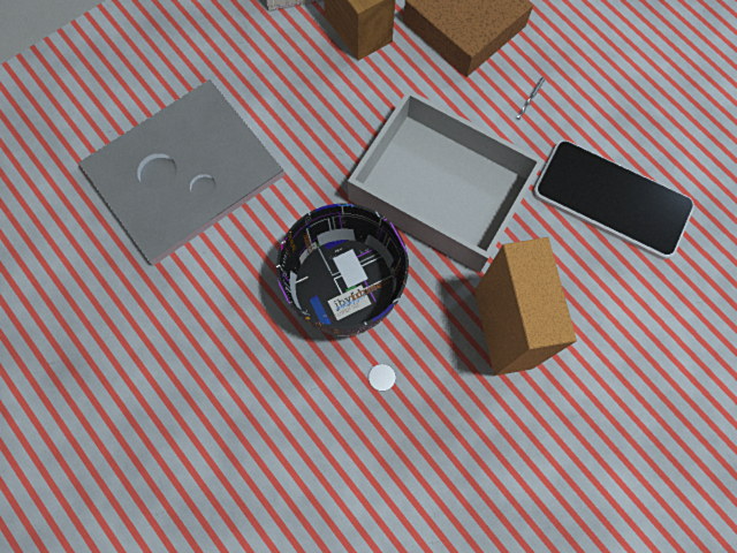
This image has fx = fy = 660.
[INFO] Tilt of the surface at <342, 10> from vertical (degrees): 0°
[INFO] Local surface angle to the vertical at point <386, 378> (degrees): 90°
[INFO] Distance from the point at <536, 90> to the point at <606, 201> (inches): 5.5 inches
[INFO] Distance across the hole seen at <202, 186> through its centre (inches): 1.0 inches
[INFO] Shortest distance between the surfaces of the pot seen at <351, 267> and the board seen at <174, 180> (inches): 3.0 inches
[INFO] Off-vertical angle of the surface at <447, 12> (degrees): 90°
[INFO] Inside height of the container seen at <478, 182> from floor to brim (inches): 1.5 inches
